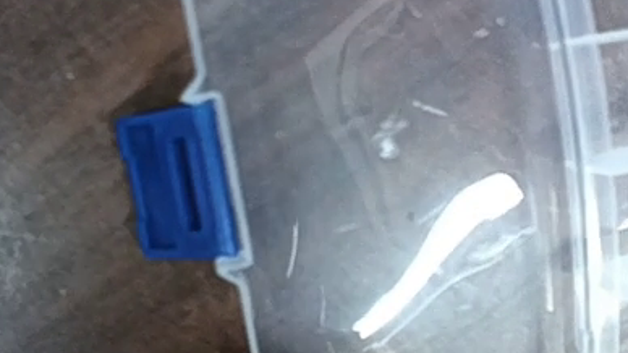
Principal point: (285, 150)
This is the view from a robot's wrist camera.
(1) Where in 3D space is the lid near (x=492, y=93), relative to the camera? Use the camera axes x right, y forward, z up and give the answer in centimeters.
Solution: (4.1, 10.3, 1.2)
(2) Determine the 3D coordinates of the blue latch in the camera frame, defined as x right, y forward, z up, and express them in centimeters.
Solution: (-2.0, 9.0, 0.1)
